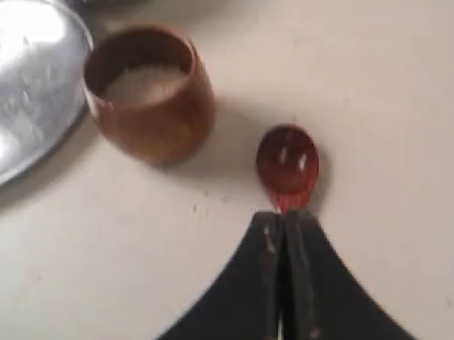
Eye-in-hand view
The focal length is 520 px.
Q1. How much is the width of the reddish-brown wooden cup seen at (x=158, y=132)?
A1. 71 millimeters

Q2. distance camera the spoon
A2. 343 millimeters

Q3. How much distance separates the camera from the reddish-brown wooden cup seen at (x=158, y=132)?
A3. 309 millimeters

